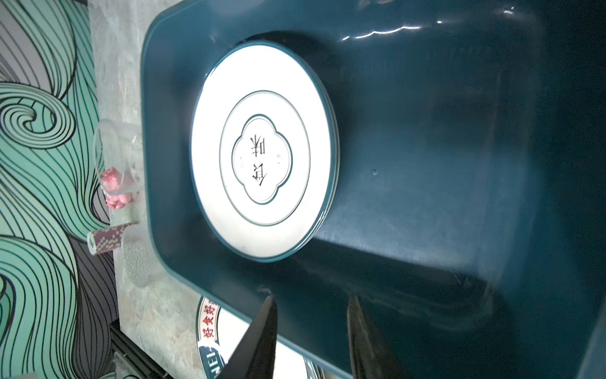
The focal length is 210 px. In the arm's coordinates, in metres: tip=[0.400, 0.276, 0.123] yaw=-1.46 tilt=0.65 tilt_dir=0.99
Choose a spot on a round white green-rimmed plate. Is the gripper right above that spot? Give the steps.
Round white green-rimmed plate: at (266, 137)
Going straight down, the gripper lands at: (371, 238)
Gap right in the picture ≈ -0.096 m
Gap up in the picture ≈ 0.087 m
Picture right, in the arm's axes = (cos(yaw), sin(yaw)) = (cos(-1.46), sin(-1.46)) = (0.111, -0.994)
Picture up, in the arm's axes = (-sin(yaw), cos(yaw)) = (0.994, 0.111)
Move = gap right × picture right + gap up × picture up = -0.096 × (0.111, -0.994) + 0.087 × (0.994, 0.111) = (0.076, 0.105) m
Goal = tip + move = (0.400, 0.276) + (0.076, 0.105) = (0.476, 0.381) m
Length of the move = √(0.076² + 0.105²) = 0.130 m
Lined up (within 0.02 m)? 0.130 ≥ 0.02, so no
